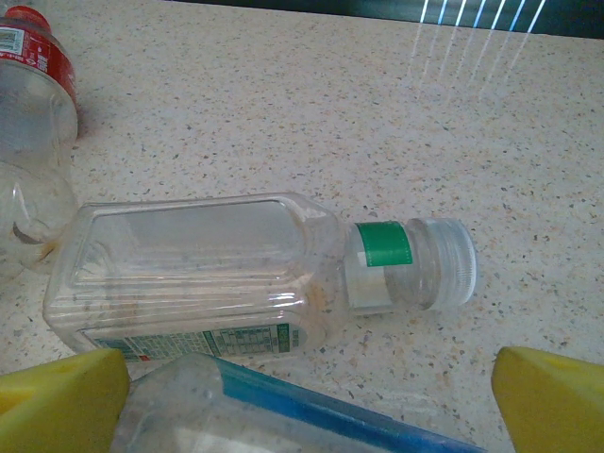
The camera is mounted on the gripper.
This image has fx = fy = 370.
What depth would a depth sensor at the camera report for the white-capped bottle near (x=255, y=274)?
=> 0.138 m
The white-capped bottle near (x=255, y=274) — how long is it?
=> 0.158 m
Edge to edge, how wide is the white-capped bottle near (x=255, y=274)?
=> 0.065 m
